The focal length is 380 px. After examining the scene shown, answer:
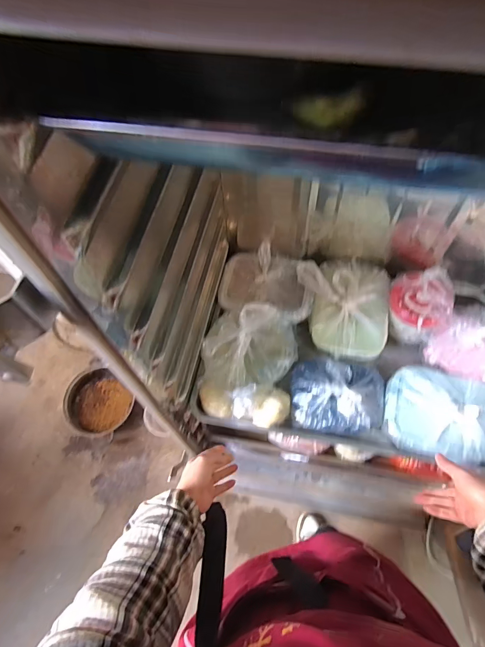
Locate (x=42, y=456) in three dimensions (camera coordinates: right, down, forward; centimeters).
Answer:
(-67.6, 45.2, 126.4)

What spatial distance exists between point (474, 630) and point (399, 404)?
0.601m

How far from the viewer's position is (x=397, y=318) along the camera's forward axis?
0.767 meters

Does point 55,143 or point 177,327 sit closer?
point 55,143

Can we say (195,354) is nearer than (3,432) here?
Yes

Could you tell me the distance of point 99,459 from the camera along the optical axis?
126.0 centimetres

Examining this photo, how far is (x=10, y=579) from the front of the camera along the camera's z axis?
3.665ft

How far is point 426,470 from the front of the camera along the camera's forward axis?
0.739m

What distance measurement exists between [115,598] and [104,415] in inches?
41.37

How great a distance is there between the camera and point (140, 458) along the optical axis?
1.262m

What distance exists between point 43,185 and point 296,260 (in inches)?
24.22

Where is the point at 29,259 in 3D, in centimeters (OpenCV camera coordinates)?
(-14.9, -4.4, 27.2)

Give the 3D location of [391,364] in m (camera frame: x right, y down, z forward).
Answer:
(0.313, 0.087, 0.788)

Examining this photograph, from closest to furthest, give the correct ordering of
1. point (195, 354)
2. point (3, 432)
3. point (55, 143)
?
point (55, 143)
point (195, 354)
point (3, 432)

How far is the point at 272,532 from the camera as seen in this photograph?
116.2cm

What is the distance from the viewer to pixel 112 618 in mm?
331

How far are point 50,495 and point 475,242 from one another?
55.60 inches

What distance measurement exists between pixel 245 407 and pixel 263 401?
39 millimetres

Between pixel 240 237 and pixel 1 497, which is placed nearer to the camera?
pixel 240 237

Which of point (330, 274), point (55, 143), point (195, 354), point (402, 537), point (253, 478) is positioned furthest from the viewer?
point (402, 537)

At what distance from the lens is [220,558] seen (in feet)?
1.576

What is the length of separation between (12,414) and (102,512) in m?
0.472

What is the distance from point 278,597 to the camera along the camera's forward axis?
0.432 meters
